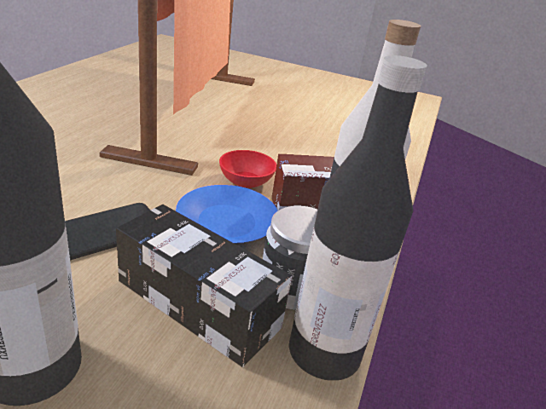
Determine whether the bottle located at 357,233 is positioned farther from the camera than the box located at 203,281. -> no
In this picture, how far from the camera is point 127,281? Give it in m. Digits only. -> 0.535
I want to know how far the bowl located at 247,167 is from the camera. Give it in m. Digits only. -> 0.801
